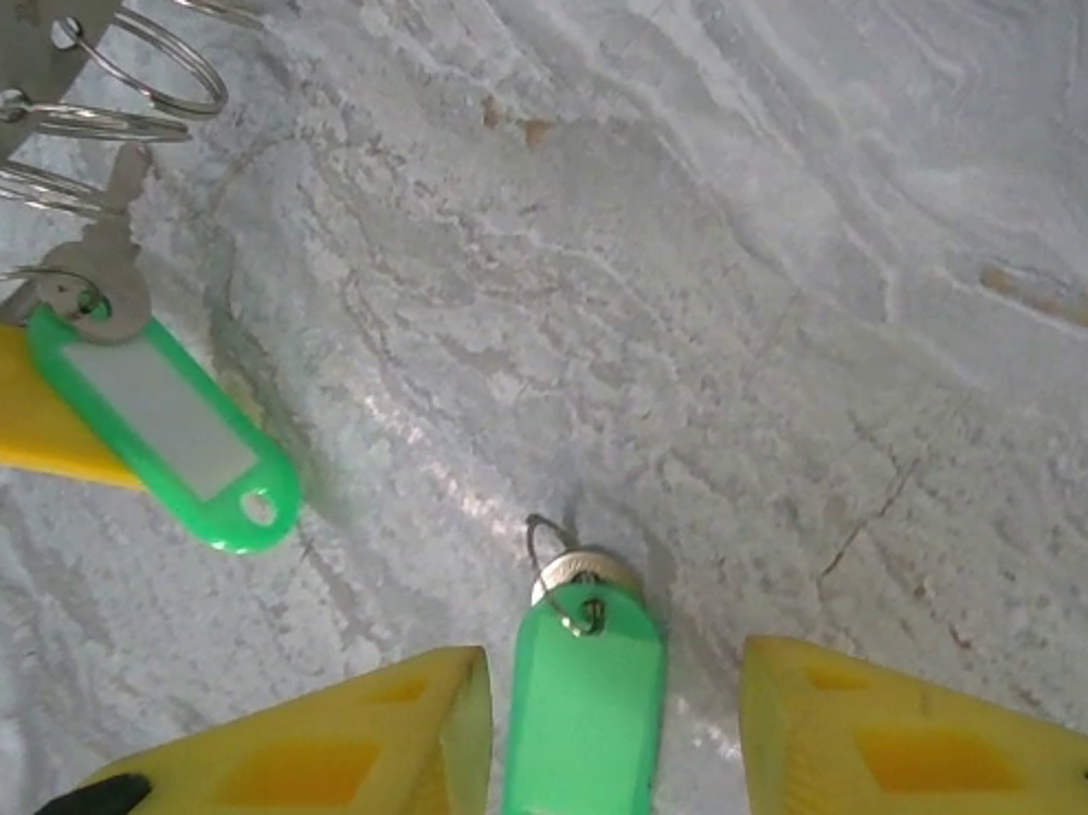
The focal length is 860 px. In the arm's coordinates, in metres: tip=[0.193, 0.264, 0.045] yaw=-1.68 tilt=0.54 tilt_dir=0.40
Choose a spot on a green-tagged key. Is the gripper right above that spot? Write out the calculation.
Green-tagged key: at (168, 427)
Going straight down, the gripper lands at: (676, 610)
Gap right in the picture ~ -0.067 m
Gap up in the picture ~ 0.028 m
Picture right, in the arm's axes = (cos(yaw), sin(yaw)) = (cos(-1.68), sin(-1.68)) = (-0.109, -0.994)
Picture up, in the arm's axes = (-sin(yaw), cos(yaw)) = (0.994, -0.109)
Move = gap right * picture right + gap up * picture up = -0.067 * (-0.109, -0.994) + 0.028 * (0.994, -0.109) = (0.035, 0.064) m
Goal = tip + move = (0.193, 0.264) + (0.035, 0.064) = (0.228, 0.328) m
Length of the move = sqrt(0.035**2 + 0.064**2) = 0.073 m
Lined up (within 0.02 m)? 0.073 >= 0.02, so no
